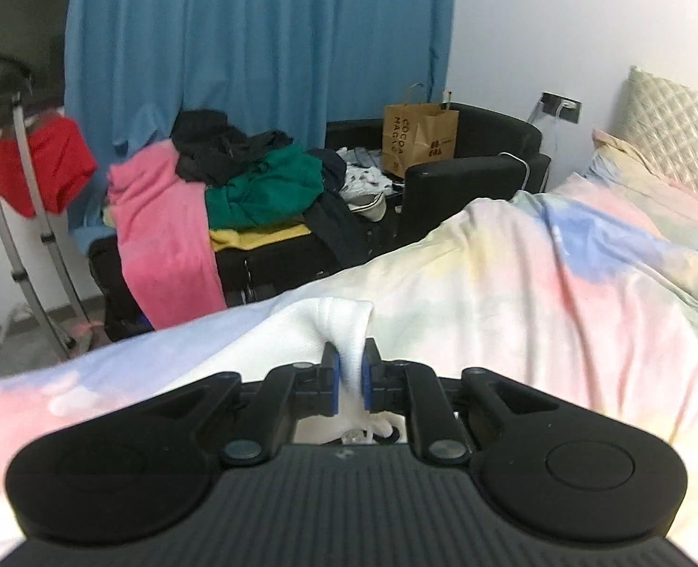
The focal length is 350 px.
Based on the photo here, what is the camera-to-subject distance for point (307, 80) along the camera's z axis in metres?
1.353

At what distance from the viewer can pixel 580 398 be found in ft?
0.994

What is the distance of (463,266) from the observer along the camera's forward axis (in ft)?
1.560

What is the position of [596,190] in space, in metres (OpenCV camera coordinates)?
(0.635, -0.231, 0.709)

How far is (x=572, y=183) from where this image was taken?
775mm

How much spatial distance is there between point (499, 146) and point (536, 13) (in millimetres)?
688

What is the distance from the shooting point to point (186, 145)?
1064 mm

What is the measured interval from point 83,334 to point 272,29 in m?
1.460

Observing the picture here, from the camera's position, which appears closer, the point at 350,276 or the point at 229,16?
the point at 350,276

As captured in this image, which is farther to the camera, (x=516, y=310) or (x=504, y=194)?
(x=504, y=194)

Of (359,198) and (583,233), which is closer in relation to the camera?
(583,233)

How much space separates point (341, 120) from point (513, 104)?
2.717 ft

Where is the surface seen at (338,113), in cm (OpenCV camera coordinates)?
(-5.1, -80.2, 151.1)

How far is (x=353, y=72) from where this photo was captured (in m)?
1.430

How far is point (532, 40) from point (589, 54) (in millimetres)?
297

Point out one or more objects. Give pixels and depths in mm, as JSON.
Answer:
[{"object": "bed", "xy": [552, 275], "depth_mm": 461}]

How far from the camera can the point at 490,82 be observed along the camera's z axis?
4.624 feet

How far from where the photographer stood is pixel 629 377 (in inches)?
12.72
